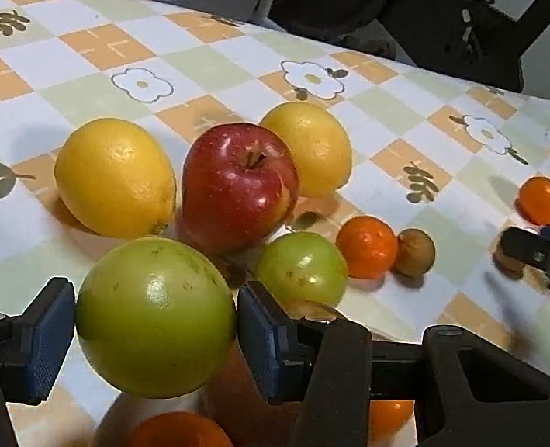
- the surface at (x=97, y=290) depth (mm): 141
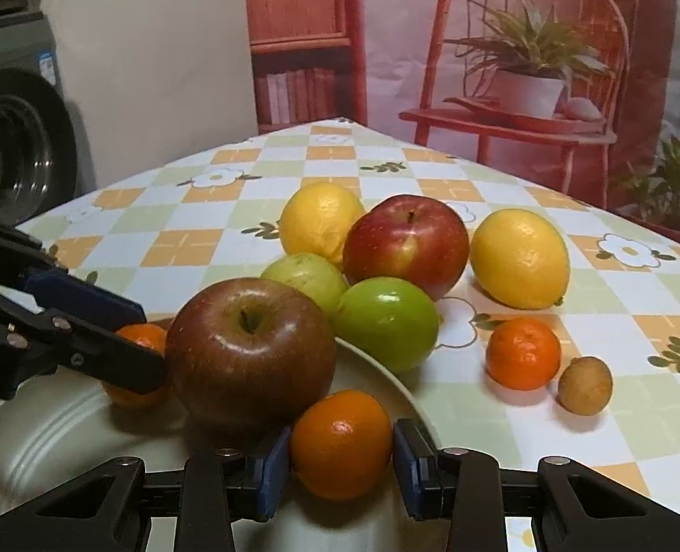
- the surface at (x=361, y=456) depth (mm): 128
